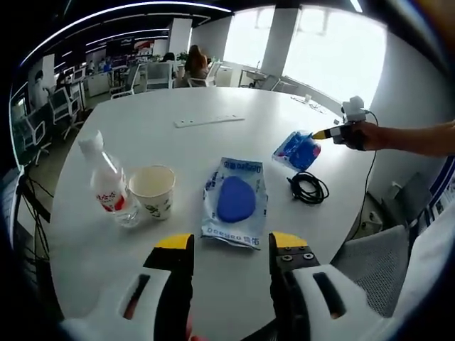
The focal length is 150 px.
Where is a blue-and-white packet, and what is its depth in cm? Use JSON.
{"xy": [244, 234], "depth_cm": 24.0}
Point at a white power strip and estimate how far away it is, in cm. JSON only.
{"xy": [182, 123], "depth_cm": 49.3}
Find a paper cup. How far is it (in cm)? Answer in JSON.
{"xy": [152, 182], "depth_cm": 22.2}
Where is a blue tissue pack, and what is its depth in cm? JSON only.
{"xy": [299, 150], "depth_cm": 35.8}
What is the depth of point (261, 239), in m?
0.243
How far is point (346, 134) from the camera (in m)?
0.300
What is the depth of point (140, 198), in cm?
18.4
